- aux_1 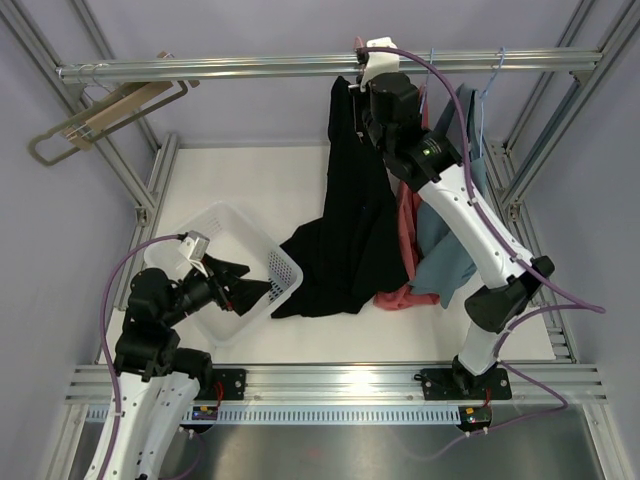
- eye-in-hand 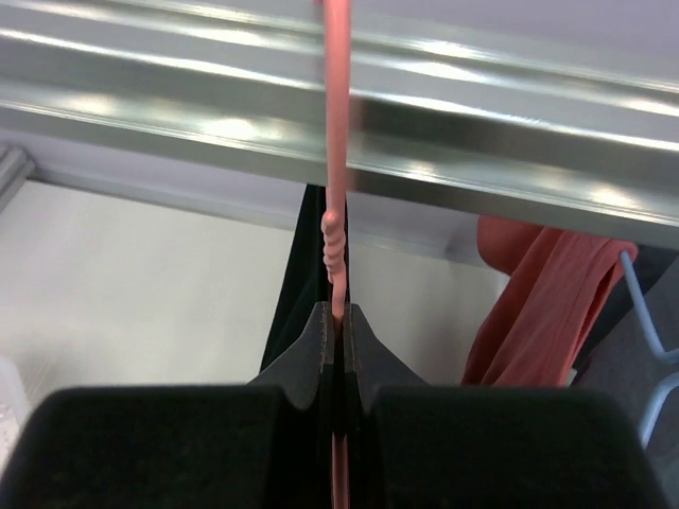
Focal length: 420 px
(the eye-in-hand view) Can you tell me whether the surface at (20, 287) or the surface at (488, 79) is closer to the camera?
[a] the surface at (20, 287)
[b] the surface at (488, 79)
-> b
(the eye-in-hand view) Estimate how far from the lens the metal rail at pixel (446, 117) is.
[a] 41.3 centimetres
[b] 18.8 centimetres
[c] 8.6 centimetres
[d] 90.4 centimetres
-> c
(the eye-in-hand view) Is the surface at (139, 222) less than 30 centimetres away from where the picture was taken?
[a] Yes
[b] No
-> b
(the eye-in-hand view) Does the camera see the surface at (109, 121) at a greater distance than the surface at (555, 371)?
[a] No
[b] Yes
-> a
